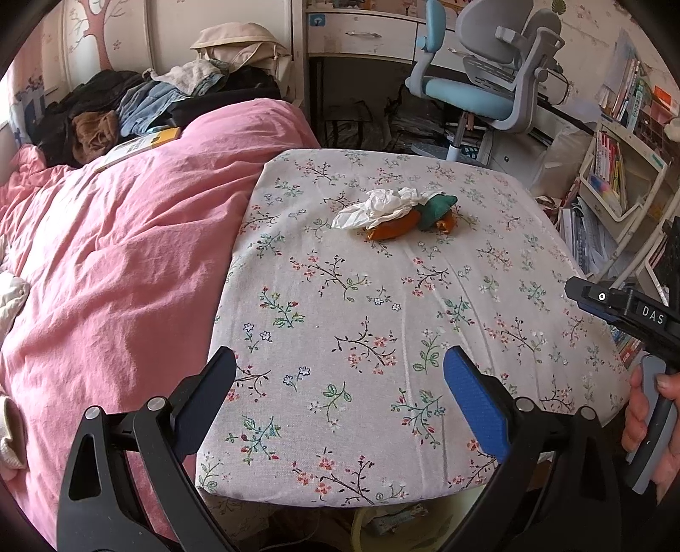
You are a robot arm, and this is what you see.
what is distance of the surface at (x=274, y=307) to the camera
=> 0.24 metres
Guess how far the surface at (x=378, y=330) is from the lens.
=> 0.23 metres
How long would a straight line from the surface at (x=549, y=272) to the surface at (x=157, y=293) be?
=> 0.48 metres
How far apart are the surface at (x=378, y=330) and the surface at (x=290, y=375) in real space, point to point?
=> 0.09 metres
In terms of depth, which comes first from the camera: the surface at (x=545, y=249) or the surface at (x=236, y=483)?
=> the surface at (x=236, y=483)
